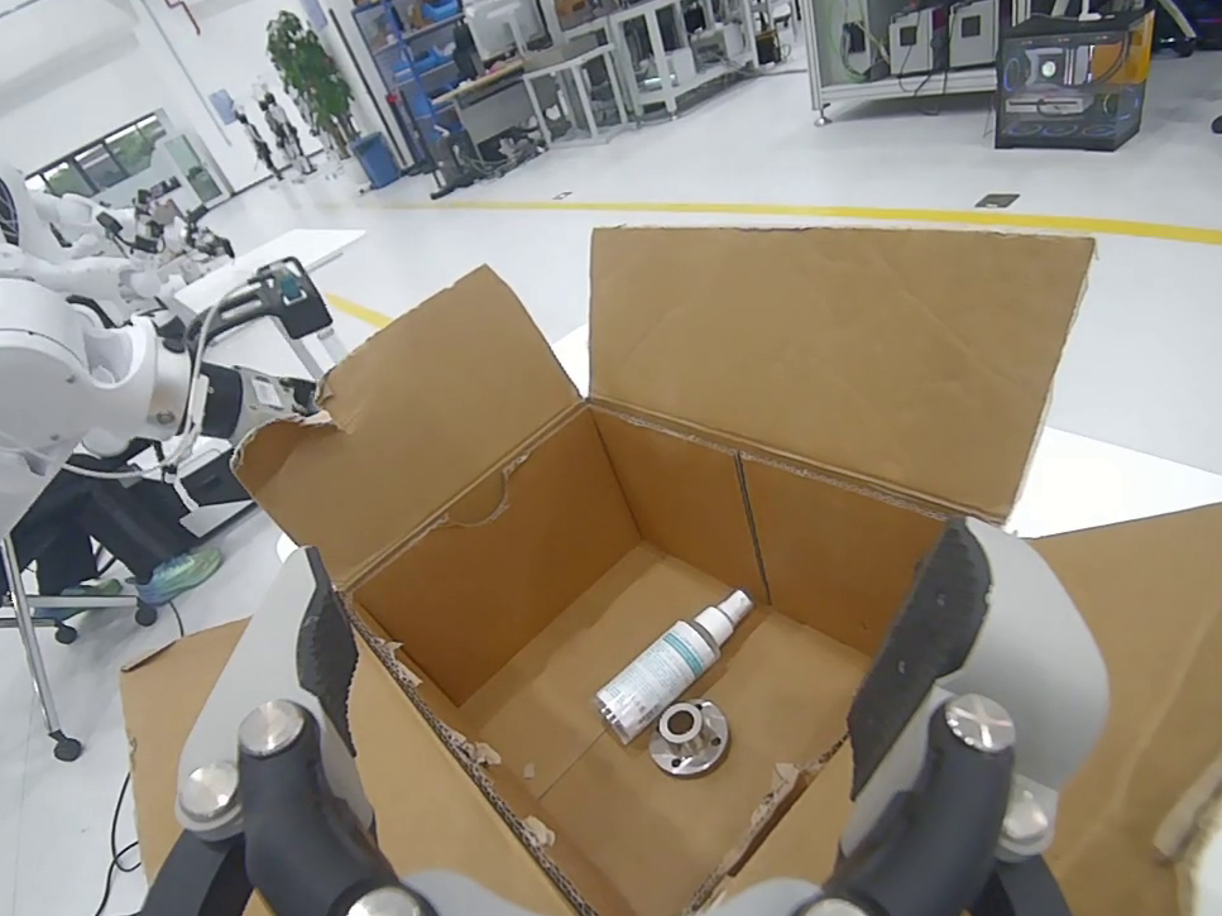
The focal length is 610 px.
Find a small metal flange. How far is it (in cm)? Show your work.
Pixel: (691, 739)
Edges: (660, 769), (719, 710)
Size in the image = sqrt((719 - 660)^2 + (769 - 710)^2) = 83 px
Actual size ≈ 5.5 cm
Depth = focal length * actual size / size in the image = 610 * 5.5 / 83 = 40.4 cm
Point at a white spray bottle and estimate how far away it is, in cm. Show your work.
Pixel: (671, 660)
Edges: (608, 722), (748, 597)
Size in the image = sqrt((748 - 608)^2 + (722 - 597)^2) = 188 px
Actual size ≈ 13.7 cm
Depth = focal length * actual size / size in the image = 610 * 13.7 / 188 = 44.5 cm
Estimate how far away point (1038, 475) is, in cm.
47.1
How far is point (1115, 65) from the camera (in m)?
1.964
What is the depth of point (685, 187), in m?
3.217
